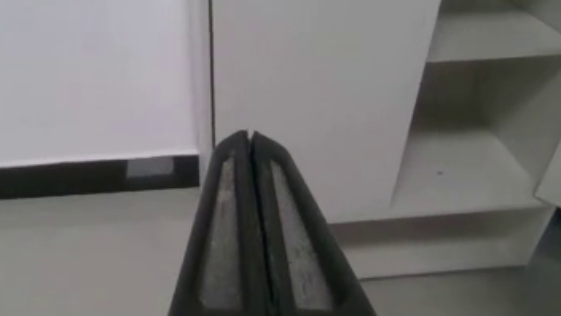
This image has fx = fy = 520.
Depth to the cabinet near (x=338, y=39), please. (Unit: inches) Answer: ~24.5 inches
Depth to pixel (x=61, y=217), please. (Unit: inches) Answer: ~37.0 inches
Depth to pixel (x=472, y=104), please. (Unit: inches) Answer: ~40.0 inches
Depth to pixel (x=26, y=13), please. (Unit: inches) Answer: ~31.2 inches
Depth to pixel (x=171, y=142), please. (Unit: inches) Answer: ~38.7 inches
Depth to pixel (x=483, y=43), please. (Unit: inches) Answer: ~31.1 inches
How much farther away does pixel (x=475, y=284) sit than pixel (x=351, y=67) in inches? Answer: ~11.5 inches
